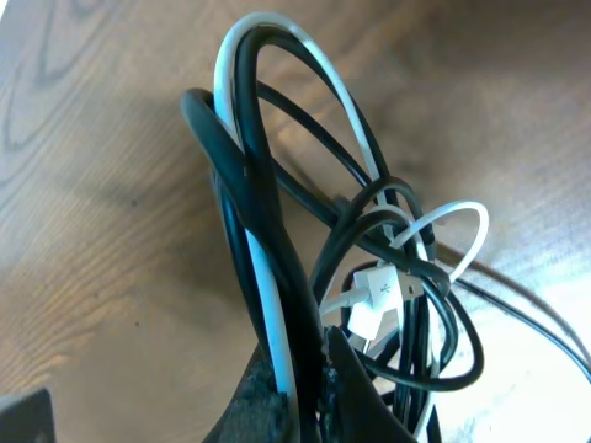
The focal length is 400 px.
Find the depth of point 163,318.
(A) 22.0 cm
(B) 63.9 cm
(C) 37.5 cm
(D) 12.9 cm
C
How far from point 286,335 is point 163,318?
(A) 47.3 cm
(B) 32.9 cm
B
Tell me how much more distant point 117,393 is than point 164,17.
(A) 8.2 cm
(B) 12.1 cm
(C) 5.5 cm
B
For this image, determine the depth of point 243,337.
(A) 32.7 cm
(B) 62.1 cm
A
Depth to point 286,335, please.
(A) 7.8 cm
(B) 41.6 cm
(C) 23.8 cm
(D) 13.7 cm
A
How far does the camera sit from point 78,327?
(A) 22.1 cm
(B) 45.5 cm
B
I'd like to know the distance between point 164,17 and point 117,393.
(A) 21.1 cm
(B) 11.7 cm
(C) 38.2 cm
C
